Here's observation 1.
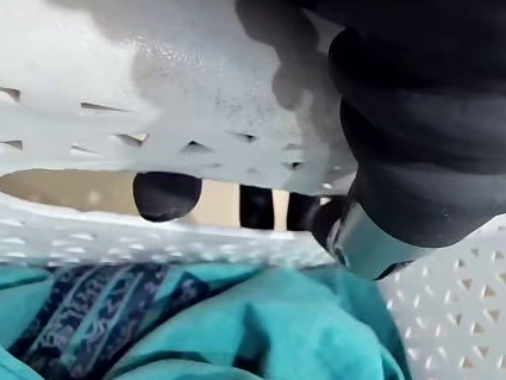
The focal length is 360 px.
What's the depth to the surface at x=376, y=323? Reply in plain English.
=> It's 181 mm away.
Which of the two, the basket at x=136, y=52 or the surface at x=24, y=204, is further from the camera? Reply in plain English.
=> I'd go with the surface at x=24, y=204.
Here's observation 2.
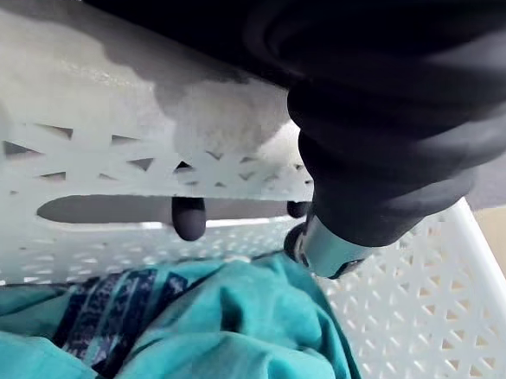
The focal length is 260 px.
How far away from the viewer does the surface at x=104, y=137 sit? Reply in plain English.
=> It's roughly 63 mm from the lens.
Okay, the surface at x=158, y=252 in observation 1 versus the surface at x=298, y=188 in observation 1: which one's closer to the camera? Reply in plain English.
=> The surface at x=298, y=188 in observation 1, I think.
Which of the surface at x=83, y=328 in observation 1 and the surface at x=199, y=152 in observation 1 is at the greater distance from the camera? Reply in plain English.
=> The surface at x=83, y=328 in observation 1 is further.
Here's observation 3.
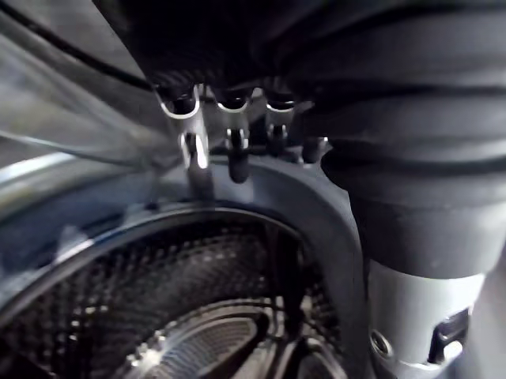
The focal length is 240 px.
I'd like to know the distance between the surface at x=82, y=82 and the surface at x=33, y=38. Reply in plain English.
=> The distance is about 33 mm.
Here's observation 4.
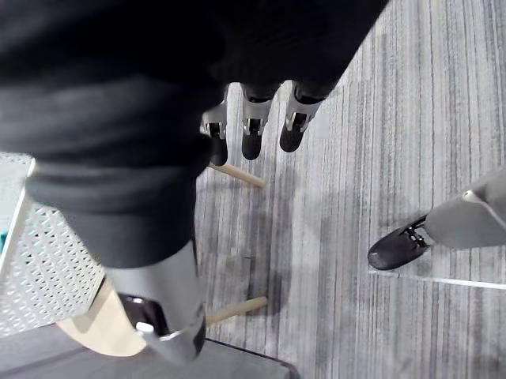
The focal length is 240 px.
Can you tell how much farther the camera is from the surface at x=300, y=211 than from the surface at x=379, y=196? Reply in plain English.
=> Approximately 93 mm.
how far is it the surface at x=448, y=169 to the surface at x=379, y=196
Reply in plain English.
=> I get 141 mm.
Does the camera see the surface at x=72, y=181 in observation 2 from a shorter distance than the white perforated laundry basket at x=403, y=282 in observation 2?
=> Yes.
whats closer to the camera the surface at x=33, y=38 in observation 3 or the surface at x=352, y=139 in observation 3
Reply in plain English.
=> I'd say the surface at x=352, y=139 in observation 3.
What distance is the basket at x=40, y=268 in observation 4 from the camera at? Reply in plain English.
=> It's 287 mm away.
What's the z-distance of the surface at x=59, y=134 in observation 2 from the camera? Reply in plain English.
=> The depth is 60 mm.
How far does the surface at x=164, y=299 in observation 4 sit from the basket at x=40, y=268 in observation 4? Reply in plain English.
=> Somewhere around 319 mm.
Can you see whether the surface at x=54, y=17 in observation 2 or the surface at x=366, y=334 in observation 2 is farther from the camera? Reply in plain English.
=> The farther one is the surface at x=366, y=334 in observation 2.
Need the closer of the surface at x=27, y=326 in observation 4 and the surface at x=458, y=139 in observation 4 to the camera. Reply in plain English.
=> The surface at x=27, y=326 in observation 4, it seems.
